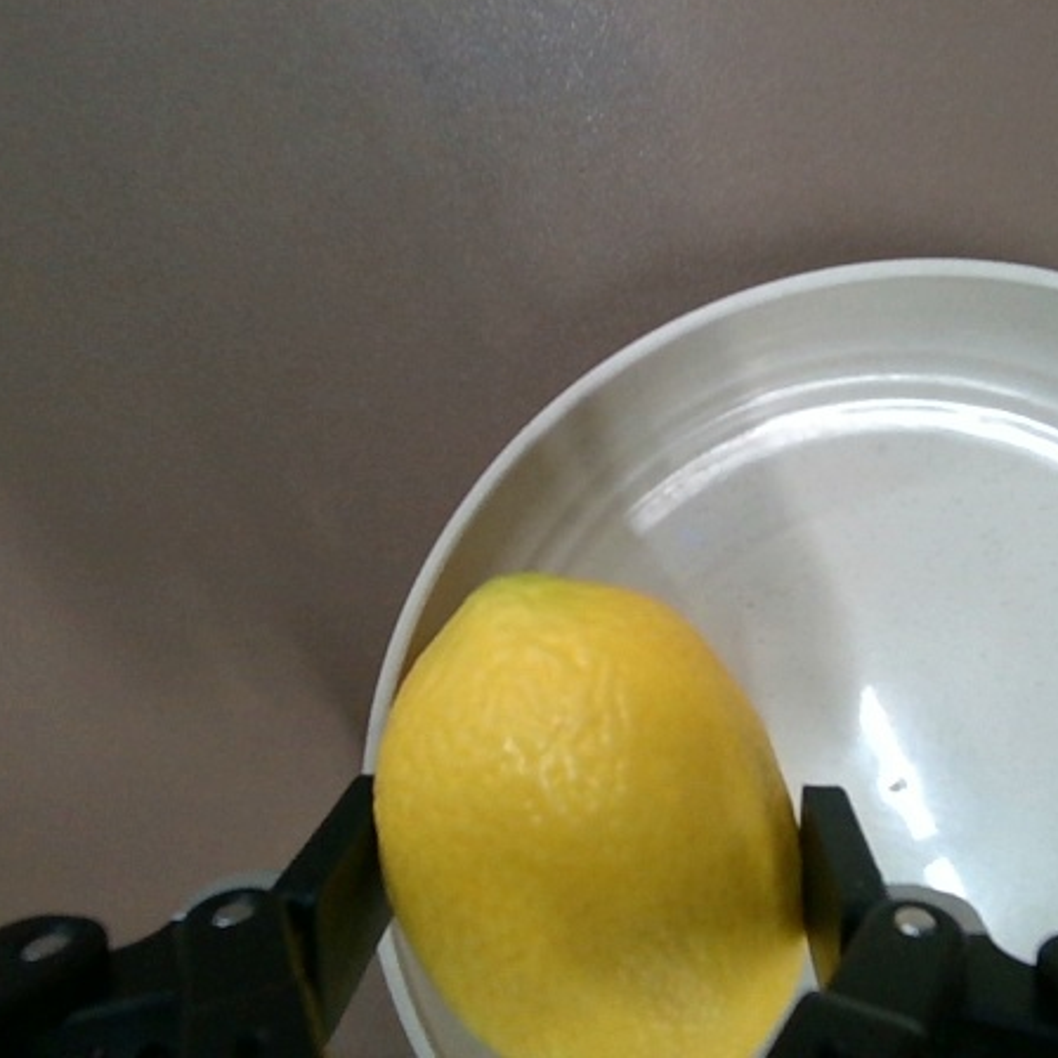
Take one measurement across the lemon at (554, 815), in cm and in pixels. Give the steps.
Actual span ≈ 6.3 cm
Endpoints: (374, 815), (792, 815)
Span in the image = 792 - 374 = 418 px
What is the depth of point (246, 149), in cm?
17.7
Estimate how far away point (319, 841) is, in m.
0.13
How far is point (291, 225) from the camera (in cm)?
17.8
